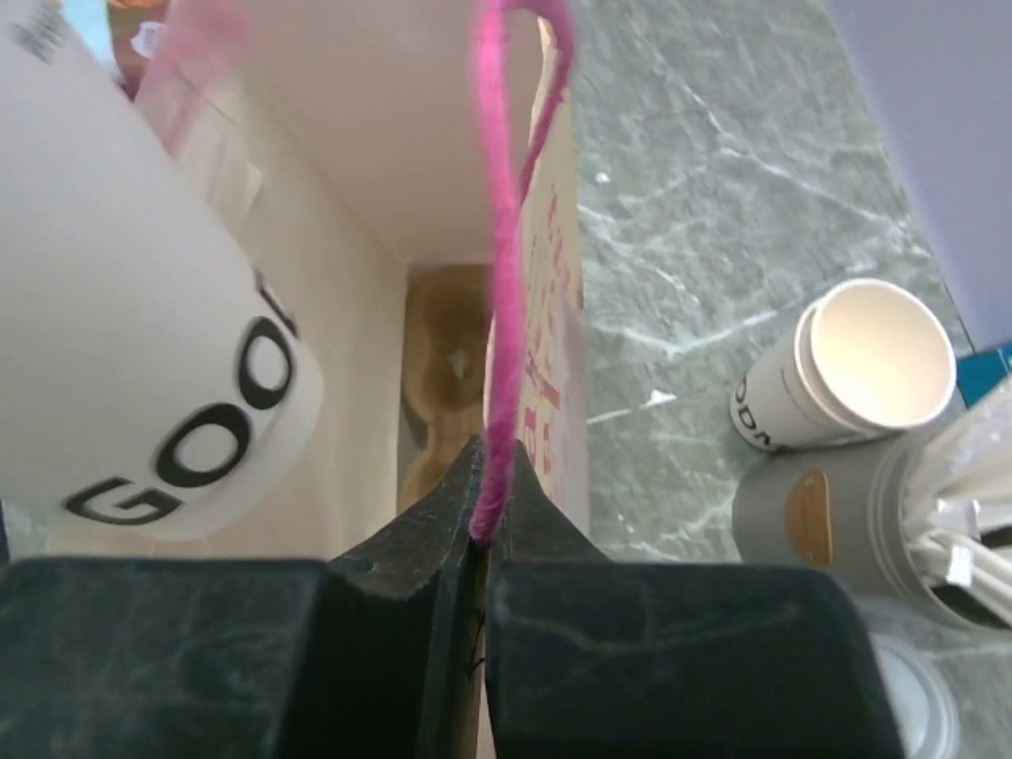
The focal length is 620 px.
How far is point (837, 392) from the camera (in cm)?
33.4
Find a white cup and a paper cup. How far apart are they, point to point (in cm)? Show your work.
White cup: pixel (862, 370), depth ~ 34.2 cm
Paper cup: pixel (163, 386), depth ~ 11.1 cm
Gap across the image ~ 25.5 cm
Depth gap = 34.2 - 11.1 = 23.1 cm
Total distance = sqrt(gap across the image**2 + depth gap**2) = sqrt(25.5**2 + 23.1**2) = 34.4 cm
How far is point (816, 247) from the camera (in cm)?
50.9
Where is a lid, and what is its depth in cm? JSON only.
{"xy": [922, 699], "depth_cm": 40.9}
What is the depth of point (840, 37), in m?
0.565
